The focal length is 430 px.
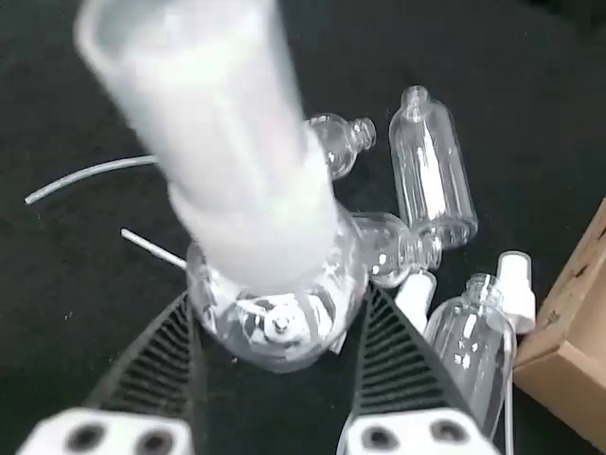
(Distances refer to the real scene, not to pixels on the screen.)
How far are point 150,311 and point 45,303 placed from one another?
59mm

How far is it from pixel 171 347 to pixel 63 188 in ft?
0.70

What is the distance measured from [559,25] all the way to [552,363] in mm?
287

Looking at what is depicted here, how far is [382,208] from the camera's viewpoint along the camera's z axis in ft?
0.88

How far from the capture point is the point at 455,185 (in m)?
0.24

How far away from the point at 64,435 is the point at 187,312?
0.04 m

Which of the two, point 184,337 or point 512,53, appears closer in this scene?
point 184,337

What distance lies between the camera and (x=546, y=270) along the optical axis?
261 mm

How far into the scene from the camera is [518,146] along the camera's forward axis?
0.29m

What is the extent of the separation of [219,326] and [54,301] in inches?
6.80

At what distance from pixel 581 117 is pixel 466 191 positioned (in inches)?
5.41

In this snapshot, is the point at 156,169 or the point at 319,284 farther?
the point at 156,169

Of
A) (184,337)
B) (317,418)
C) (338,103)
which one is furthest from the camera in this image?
(338,103)

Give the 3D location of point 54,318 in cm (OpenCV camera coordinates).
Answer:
(-13.2, 5.2, 23.5)

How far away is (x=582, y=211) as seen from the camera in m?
0.28

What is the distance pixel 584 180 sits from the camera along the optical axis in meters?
0.29

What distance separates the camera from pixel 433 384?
0.292 feet

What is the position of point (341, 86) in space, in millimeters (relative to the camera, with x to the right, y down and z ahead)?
(32, -98, 312)

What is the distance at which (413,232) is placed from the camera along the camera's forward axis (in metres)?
0.24

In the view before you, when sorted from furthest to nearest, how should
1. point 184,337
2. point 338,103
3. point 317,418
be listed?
point 338,103, point 317,418, point 184,337

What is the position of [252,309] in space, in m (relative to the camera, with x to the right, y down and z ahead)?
(-0.012, 0.022, 0.109)

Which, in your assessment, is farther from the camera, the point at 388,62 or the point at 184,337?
the point at 388,62

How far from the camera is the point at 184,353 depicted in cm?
10.4
